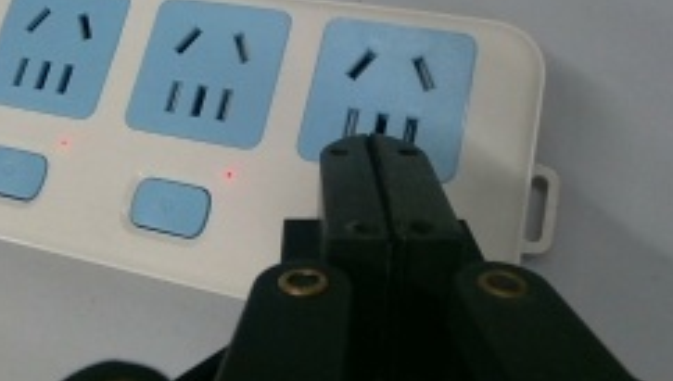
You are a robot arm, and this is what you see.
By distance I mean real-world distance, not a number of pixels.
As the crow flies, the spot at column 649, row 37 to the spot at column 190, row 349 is 14 cm.
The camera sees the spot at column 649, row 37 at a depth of 15 cm.
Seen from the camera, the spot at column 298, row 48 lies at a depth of 13 cm.
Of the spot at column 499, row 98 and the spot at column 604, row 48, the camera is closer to the spot at column 499, row 98.
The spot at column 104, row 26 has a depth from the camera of 14 cm.
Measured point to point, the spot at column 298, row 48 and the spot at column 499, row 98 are 4 cm apart.
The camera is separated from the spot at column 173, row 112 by 14 cm.
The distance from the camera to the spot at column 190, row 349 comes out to 15 cm.
